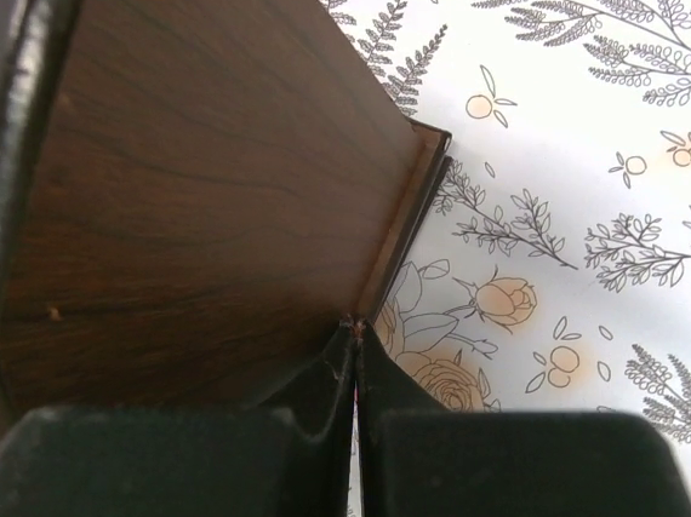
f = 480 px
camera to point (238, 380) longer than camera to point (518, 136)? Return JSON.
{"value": false}
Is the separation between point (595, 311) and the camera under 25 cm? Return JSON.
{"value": true}
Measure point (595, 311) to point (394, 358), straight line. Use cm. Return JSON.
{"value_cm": 6.8}
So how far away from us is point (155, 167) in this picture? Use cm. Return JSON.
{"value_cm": 6.3}
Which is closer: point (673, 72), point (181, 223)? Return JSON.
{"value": "point (181, 223)"}
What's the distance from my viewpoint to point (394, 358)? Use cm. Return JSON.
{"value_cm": 16.8}
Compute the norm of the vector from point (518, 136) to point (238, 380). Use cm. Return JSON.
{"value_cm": 11.6}
